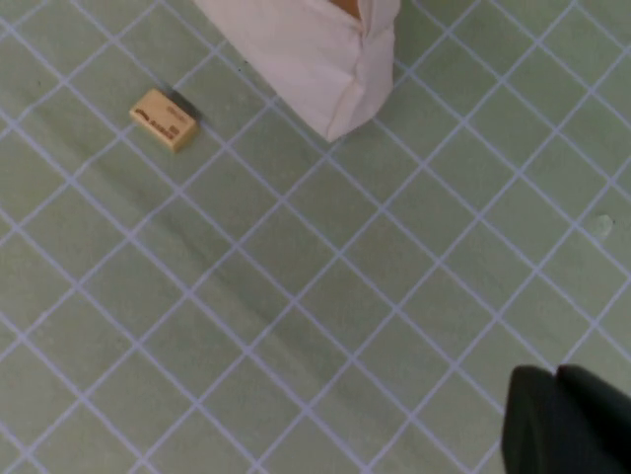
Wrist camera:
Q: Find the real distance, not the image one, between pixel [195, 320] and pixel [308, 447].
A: Approximately 10.0 cm.
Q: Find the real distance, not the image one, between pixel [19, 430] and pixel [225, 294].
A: Approximately 13.4 cm.
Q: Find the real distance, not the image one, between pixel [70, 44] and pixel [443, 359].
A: Approximately 30.2 cm.
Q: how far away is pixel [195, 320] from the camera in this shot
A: Approximately 35.5 cm.
